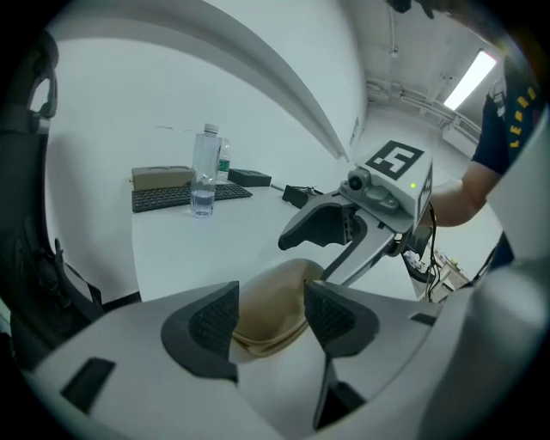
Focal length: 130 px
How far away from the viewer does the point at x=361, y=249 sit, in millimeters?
105 mm

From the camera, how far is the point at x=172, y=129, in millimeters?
392 mm

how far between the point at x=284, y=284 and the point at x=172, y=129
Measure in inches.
26.6 in

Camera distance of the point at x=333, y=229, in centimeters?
18.6 cm

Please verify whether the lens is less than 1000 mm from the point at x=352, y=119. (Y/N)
N

